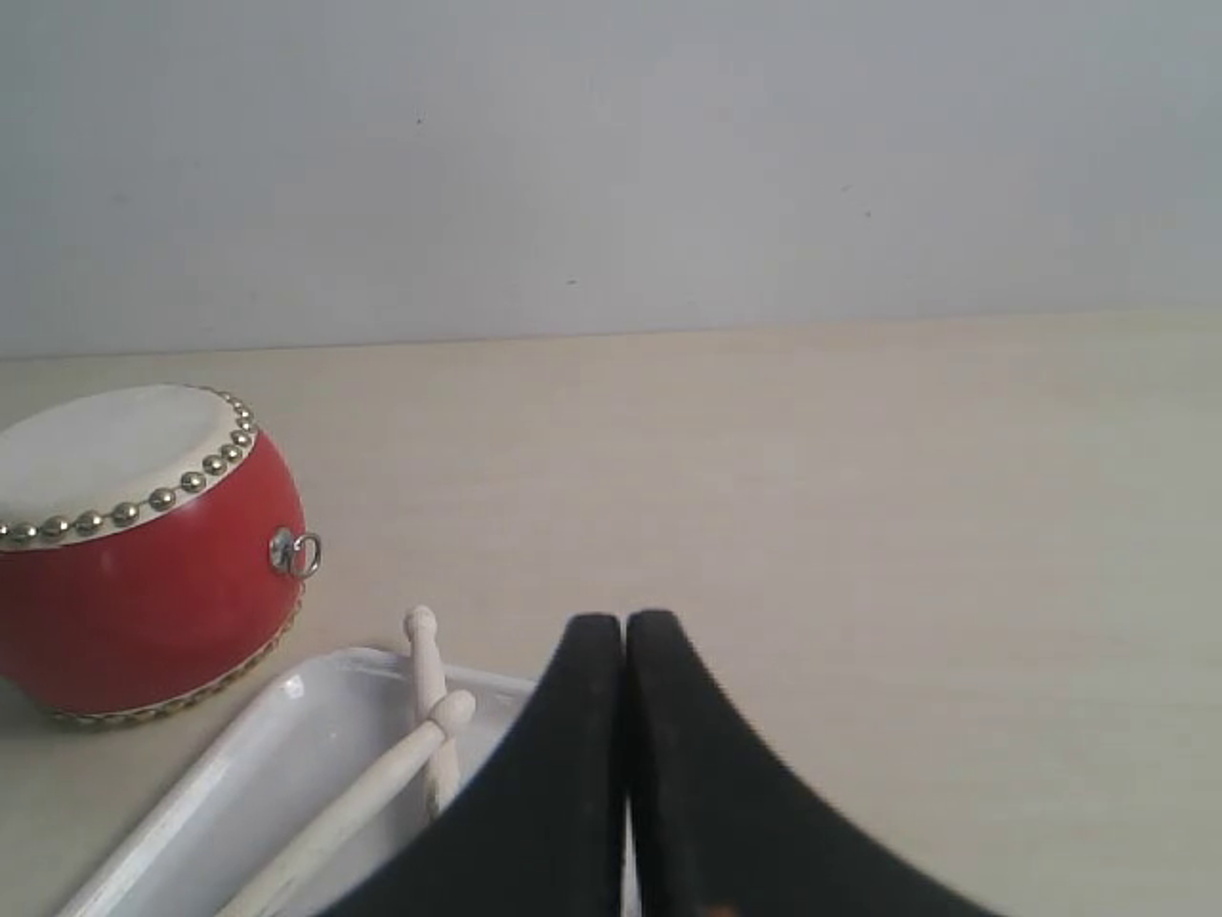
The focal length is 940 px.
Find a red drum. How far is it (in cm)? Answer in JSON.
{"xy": [159, 553], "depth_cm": 35.1}
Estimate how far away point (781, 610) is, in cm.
41.1
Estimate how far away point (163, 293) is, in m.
0.70
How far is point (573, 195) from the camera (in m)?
0.63
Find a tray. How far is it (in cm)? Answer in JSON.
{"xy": [319, 725], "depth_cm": 37.4}
